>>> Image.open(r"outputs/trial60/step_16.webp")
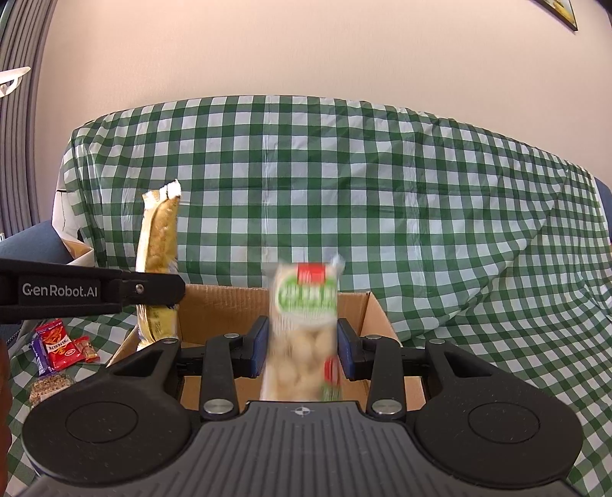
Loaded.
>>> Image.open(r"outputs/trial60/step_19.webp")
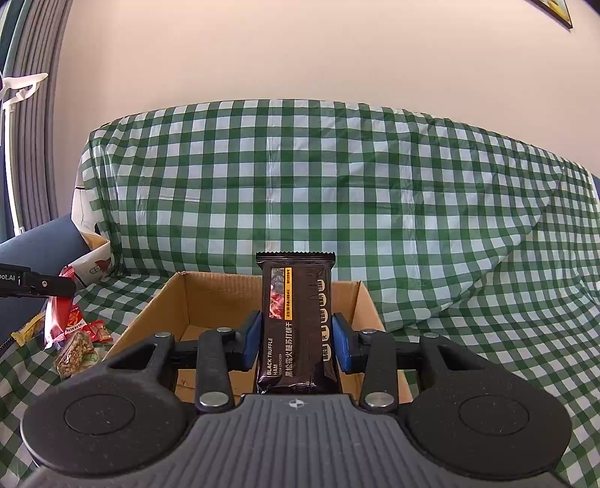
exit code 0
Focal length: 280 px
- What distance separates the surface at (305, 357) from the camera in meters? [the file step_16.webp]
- Approximately 0.118 m.
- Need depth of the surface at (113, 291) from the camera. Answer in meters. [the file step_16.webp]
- Estimated at 0.093 m.
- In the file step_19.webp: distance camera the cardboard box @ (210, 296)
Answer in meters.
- Close to 0.414 m.
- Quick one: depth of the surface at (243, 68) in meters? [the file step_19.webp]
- That's 0.671 m.
